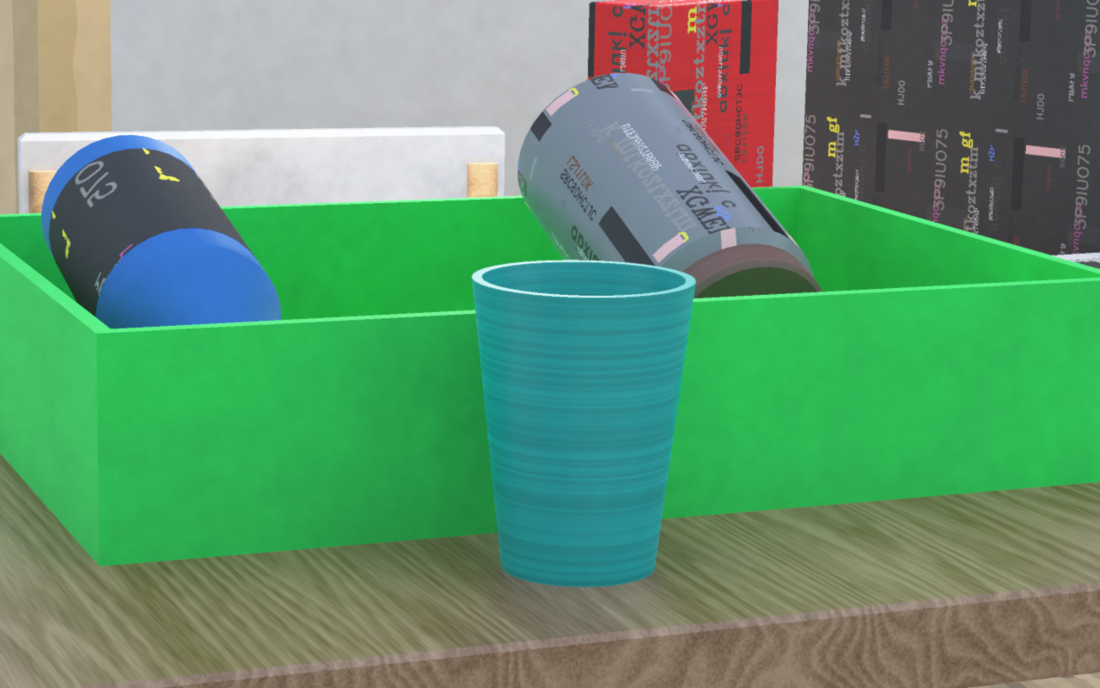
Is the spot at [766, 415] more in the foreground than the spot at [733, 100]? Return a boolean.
true
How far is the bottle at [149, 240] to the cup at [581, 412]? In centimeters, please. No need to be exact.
It comes to 21 cm.
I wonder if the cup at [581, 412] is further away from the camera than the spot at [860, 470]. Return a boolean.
false
